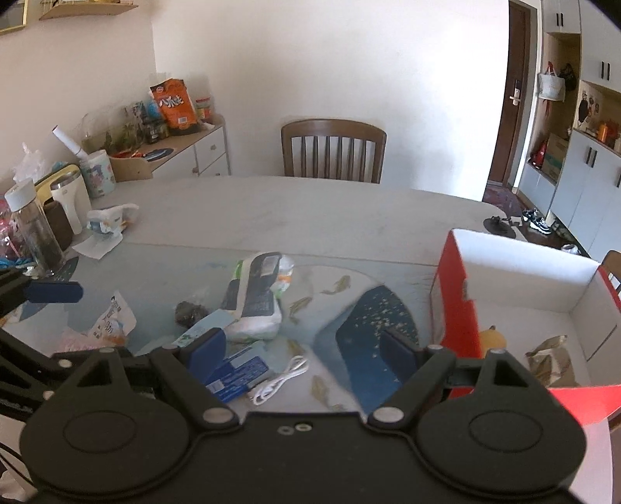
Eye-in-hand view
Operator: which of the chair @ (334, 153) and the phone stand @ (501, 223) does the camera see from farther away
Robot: The chair is further.
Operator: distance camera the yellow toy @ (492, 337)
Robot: About 26.1 centimeters from the camera.
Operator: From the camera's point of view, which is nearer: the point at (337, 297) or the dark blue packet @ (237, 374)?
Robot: Should be the dark blue packet @ (237, 374).
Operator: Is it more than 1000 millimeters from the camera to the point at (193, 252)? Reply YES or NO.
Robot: NO.
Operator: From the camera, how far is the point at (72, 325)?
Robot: Somewhere near 33.5 centimeters.
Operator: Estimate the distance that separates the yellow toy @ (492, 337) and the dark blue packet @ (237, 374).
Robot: approx 27.8 centimeters
